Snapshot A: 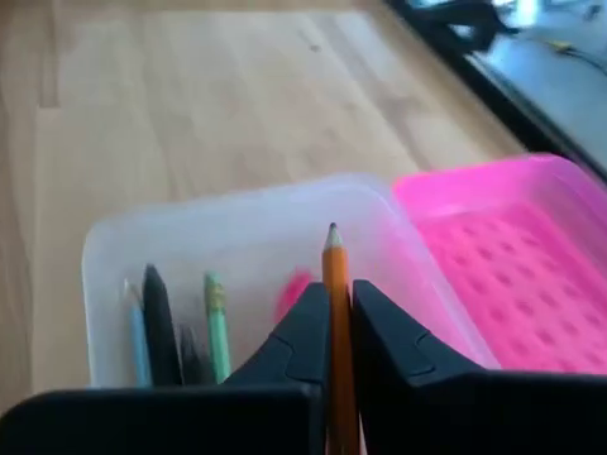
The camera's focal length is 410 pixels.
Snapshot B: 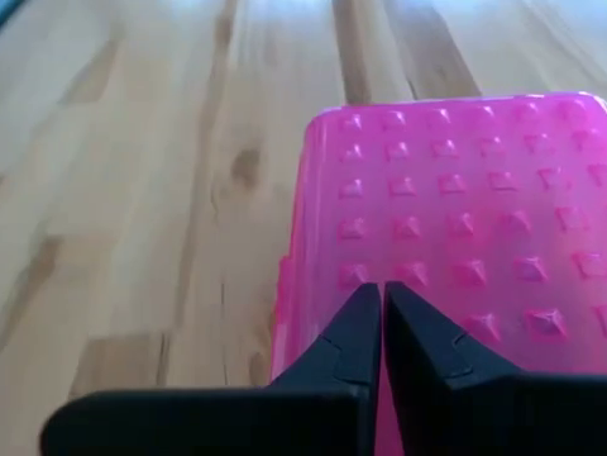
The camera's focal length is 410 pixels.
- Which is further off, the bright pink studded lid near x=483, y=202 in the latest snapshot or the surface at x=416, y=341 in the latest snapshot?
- the bright pink studded lid near x=483, y=202 in the latest snapshot
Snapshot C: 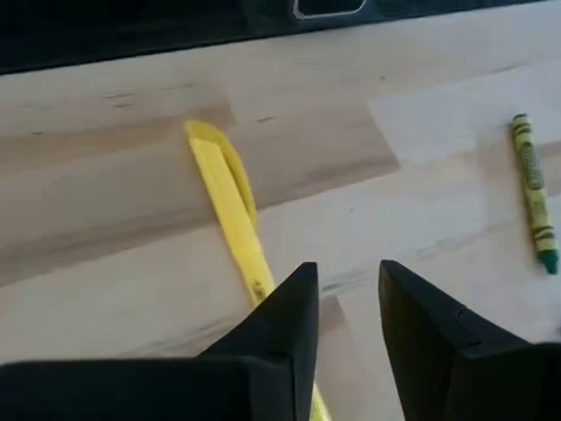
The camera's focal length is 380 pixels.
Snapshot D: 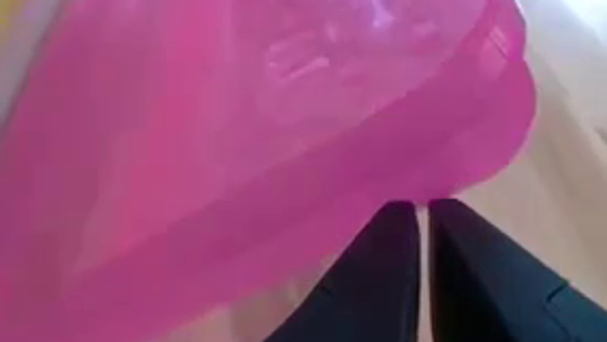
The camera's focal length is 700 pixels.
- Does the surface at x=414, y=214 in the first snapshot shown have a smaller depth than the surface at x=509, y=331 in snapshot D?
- no
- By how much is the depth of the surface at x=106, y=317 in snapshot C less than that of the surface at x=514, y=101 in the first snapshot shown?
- 17.8 cm
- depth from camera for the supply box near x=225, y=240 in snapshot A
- 20.6 cm
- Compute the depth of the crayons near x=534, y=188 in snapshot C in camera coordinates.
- 18.1 cm
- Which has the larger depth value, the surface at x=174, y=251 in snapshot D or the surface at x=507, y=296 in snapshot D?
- the surface at x=174, y=251 in snapshot D
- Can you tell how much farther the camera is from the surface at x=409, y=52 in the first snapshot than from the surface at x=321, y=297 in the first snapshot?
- 27.6 cm
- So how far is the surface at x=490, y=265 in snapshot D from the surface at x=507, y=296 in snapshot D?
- 0.8 cm
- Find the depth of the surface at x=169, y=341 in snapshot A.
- 16.2 cm
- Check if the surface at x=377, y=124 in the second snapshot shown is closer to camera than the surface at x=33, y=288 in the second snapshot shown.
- yes
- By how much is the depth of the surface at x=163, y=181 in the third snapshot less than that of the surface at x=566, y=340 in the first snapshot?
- 3.7 cm
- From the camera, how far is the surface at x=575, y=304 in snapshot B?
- 9.6 cm
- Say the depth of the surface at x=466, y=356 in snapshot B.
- 6.4 cm
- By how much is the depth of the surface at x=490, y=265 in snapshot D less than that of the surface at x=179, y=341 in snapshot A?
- 9.0 cm
